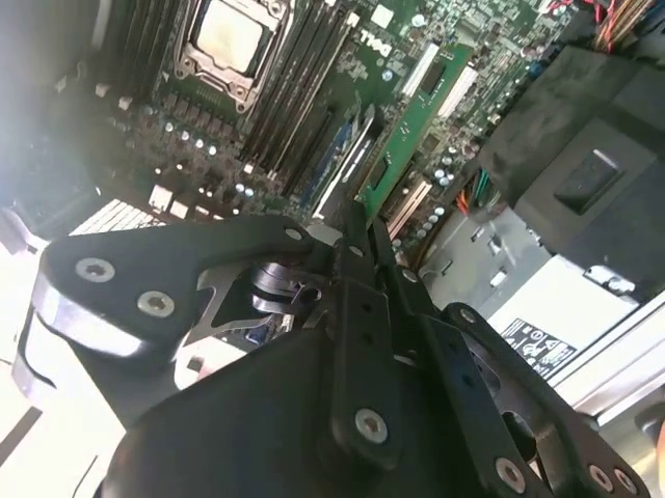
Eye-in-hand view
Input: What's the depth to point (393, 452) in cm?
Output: 6.3 cm
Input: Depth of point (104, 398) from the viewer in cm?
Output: 6.6 cm
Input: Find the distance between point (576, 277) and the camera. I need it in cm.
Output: 23.8 cm
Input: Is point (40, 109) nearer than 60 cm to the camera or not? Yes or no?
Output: yes
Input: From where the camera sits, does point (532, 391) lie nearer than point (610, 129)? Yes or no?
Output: yes
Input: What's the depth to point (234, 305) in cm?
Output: 10.9 cm
